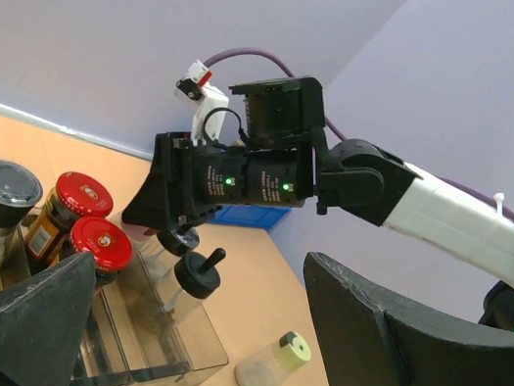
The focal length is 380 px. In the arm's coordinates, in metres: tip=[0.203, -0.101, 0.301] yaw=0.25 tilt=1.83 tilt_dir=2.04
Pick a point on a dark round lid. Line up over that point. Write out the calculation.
Dark round lid: at (197, 275)
Where the gripper would land: below the picture
Offset right in the picture: about 0.127 m
Offset up in the picture: about 0.255 m
Picture right, in the arm's axes = (cos(yaw), sin(yaw)) = (cos(0.25), sin(0.25)) = (0.969, 0.247)
Picture up, in the arm's axes = (-sin(yaw), cos(yaw)) = (-0.247, 0.969)
Move = offset right * picture right + offset up * picture up = 0.127 * (0.969, 0.247) + 0.255 * (-0.247, 0.969) = (0.060, 0.278) m
New position = tip + move = (0.203, -0.101) + (0.060, 0.278) = (0.263, 0.177) m
Length of the move = sqrt(0.060^2 + 0.278^2) = 0.284 m
Already lined up (within 0.02 m)? 0.284 >= 0.02, so no
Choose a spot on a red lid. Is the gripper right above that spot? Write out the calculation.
Red lid: at (95, 235)
Where the gripper would land: below the picture
Offset right in the picture: about -0.012 m
Offset up in the picture: about 0.190 m
Picture right, in the arm's axes = (cos(yaw), sin(yaw)) = (cos(0.25), sin(0.25)) = (0.969, 0.247)
Picture up, in the arm's axes = (-sin(yaw), cos(yaw)) = (-0.247, 0.969)
Move = offset right * picture right + offset up * picture up = -0.012 * (0.969, 0.247) + 0.190 * (-0.247, 0.969) = (-0.059, 0.181) m
New position = tip + move = (0.203, -0.101) + (-0.059, 0.181) = (0.144, 0.080) m
Length of the move = sqrt((-0.059)^2 + 0.181^2) = 0.190 m
Lined up (within 0.02 m)? 0.190 >= 0.02, so no
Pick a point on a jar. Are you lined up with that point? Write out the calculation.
Jar: at (77, 196)
Where the gripper would land: below the picture
Offset right in the picture: about -0.046 m
Offset up in the picture: about 0.232 m
Picture right, in the arm's axes = (cos(yaw), sin(yaw)) = (cos(0.25), sin(0.25)) = (0.969, 0.247)
Picture up, in the arm's axes = (-sin(yaw), cos(yaw)) = (-0.247, 0.969)
Move = offset right * picture right + offset up * picture up = -0.046 * (0.969, 0.247) + 0.232 * (-0.247, 0.969) = (-0.102, 0.213) m
New position = tip + move = (0.203, -0.101) + (-0.102, 0.213) = (0.101, 0.112) m
Length of the move = sqrt((-0.102)^2 + 0.213^2) = 0.236 m
Lined up (within 0.02 m)? 0.236 >= 0.02, so no
